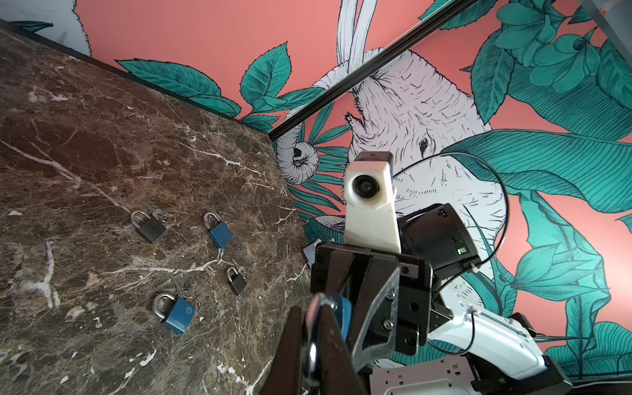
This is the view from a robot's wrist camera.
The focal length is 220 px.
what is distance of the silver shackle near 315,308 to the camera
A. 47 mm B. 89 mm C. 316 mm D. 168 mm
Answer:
B
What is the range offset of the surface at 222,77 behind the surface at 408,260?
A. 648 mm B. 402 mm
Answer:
B
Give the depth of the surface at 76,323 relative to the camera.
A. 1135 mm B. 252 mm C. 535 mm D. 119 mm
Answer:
B
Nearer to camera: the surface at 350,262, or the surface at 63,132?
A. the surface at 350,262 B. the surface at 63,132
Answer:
A
